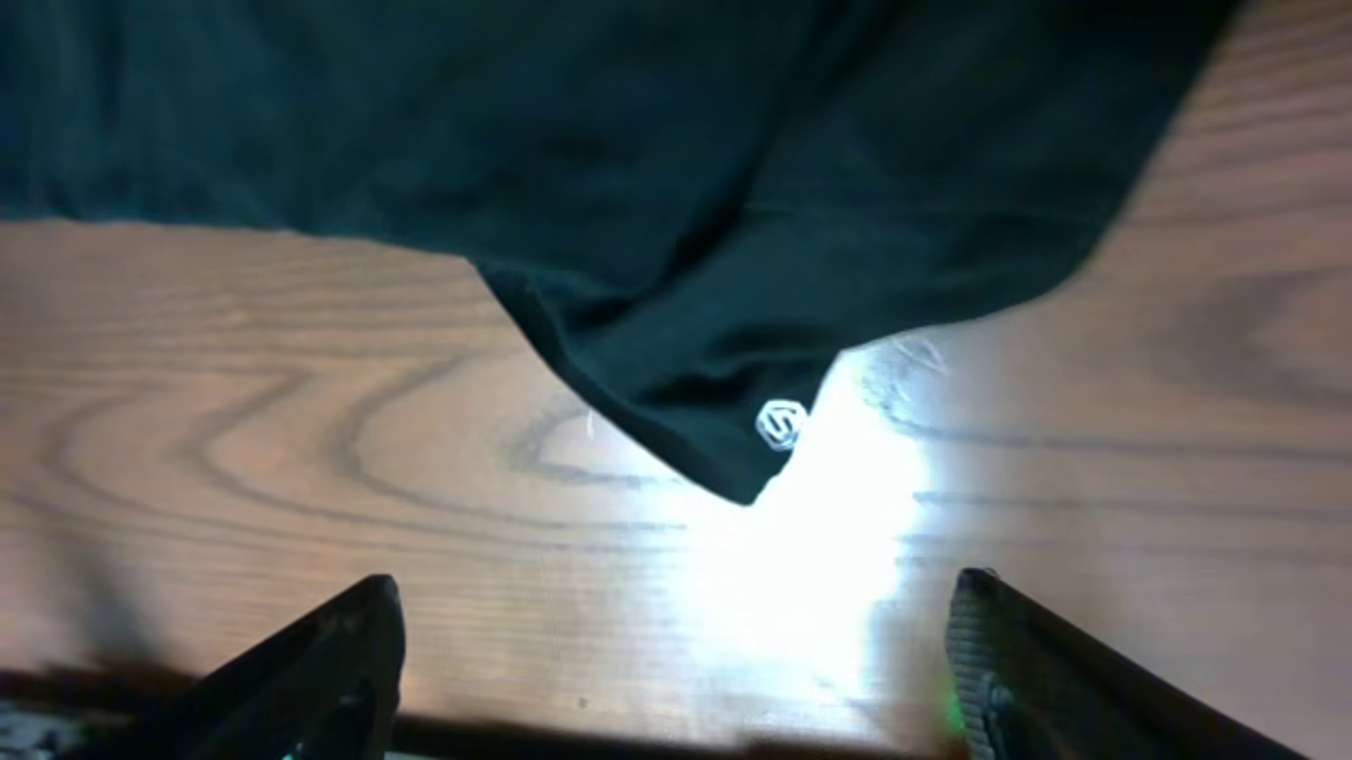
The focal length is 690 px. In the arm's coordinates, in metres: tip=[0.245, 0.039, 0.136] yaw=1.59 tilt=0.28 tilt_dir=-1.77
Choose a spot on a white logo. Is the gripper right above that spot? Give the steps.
White logo: pixel (782, 419)
Going straight down, the gripper lands at: (789, 339)
Error right in the image ≈ -0.001 m
Error up in the image ≈ -0.029 m
Image right, in the arm's axes = (cos(yaw), sin(yaw)) = (cos(1.59), sin(1.59)) = (-0.019, 1.000)
Image up, in the arm's axes = (-sin(yaw), cos(yaw)) = (-1.000, -0.019)
Move = error right × image right + error up × image up = -0.001 × (-0.019, 1.000) + (-0.029) × (-1.000, -0.019) = (0.029, 0.000) m
Goal = tip + move = (0.245, 0.039) + (0.029, 0.000) = (0.274, 0.039) m
Distance to move = √(0.029² + 0.000²) = 0.029 m
Lined up (within 0.02 m)? 0.029 ≥ 0.02, so no
